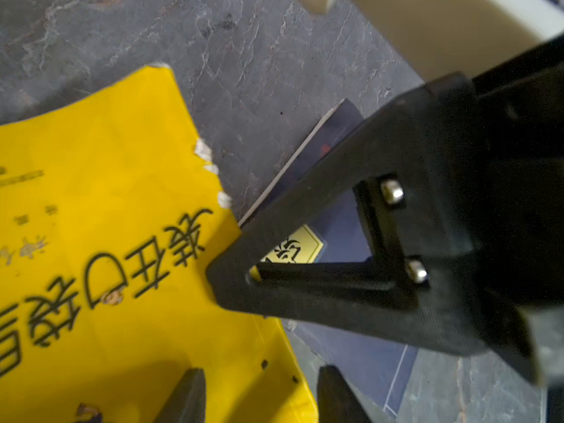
**Question:** please estimate depth for the spot at pixel x=428, y=265
**Answer:** Somewhere near 3.2in.

**Question:** how far between the spot at pixel x=428, y=265 and the spot at pixel x=103, y=339
**Answer:** Roughly 3.7in.

**Question:** how far away is the spot at pixel x=103, y=339 from the camera in this shot
**Answer:** It's roughly 3.4in from the lens.

**Question:** Let me know the depth of the spot at pixel x=513, y=305.
**Answer:** 2.7in, roughly.

**Question:** For this image, determine the depth of the spot at pixel x=1, y=138.
**Answer:** Roughly 3.6in from the viewpoint.

**Question:** Quick one: depth of the spot at pixel x=190, y=122?
**Answer:** Depth: 4.2in.

**Question:** What is the direct line distance between the spot at pixel x=190, y=122 and the spot at pixel x=158, y=374?
**Answer:** Best guess: 3.2in.

**Question:** How far into the scene is the spot at pixel x=151, y=290, counting from the camera?
**Answer:** Roughly 3.7in from the viewpoint.

